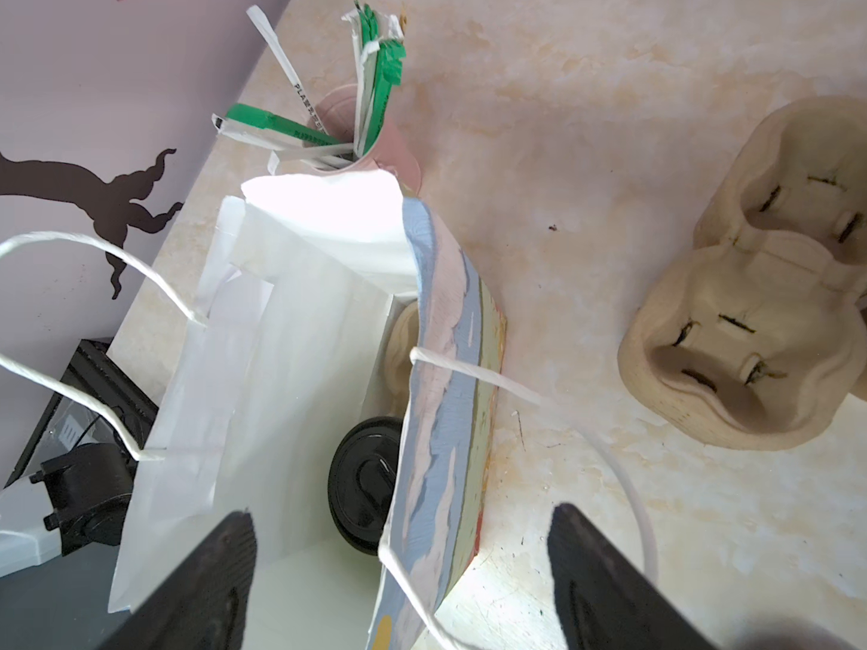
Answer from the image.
To center the gripper on the black lid at [365, 462], go left or right? Reply in plain English.
left
Give the depth of the black lid at [365, 462] relative to the camera. (Unit: cm) Reply in plain English.
Looks like 30.0 centimetres.
